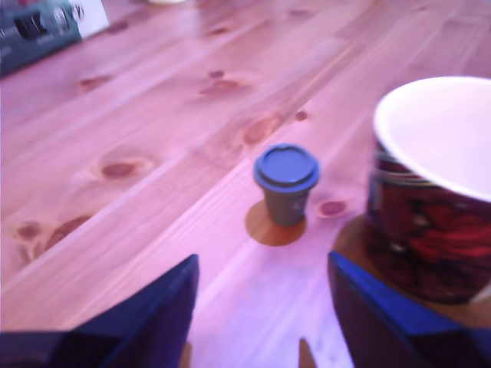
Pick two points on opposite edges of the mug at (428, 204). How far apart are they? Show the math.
Actual size ≈ 10.8 cm
Edge pixels: (428, 79), (428, 300)
Apparent size = 300 − 79 = 221 px
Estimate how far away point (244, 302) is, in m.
0.177
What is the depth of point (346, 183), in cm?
23.1
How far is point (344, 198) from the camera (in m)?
0.222
